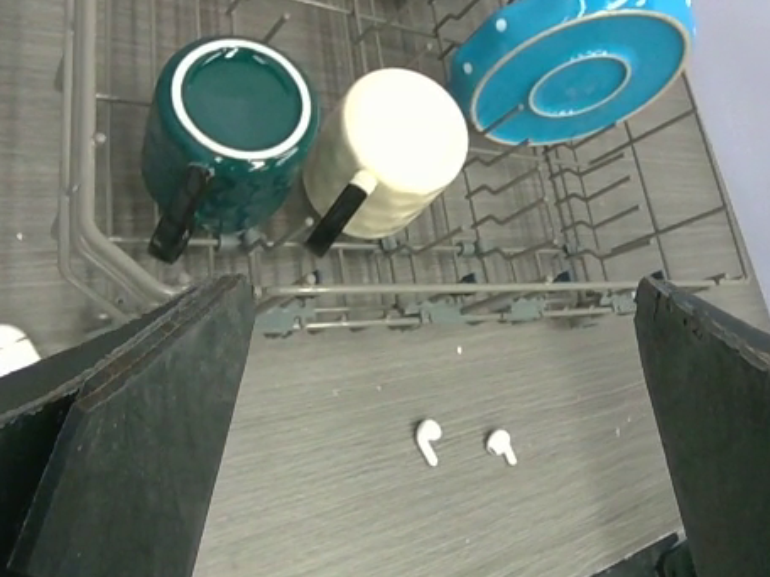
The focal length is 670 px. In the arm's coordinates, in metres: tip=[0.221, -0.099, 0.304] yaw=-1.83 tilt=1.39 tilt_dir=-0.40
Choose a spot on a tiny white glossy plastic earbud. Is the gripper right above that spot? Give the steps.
Tiny white glossy plastic earbud: pixel (428, 431)
Where the gripper would land: (125, 431)
Offset right in the image ≈ 0.195 m
Offset up in the image ≈ 0.014 m
Image right, in the arm's axes = (cos(yaw), sin(yaw)) = (cos(-1.83), sin(-1.83)) = (-0.256, -0.967)
Image up, in the arm's axes = (-sin(yaw), cos(yaw)) = (0.967, -0.256)
Move = offset right × image right + offset up × image up = 0.195 × (-0.256, -0.967) + 0.014 × (0.967, -0.256) = (-0.036, -0.192) m
Target = tip + move = (0.221, -0.099) + (-0.036, -0.192) = (0.185, -0.291) m
Length of the move = √((-0.036)² + (-0.192)²) = 0.195 m
Lined up (within 0.02 m)? 0.195 ≥ 0.02, so no
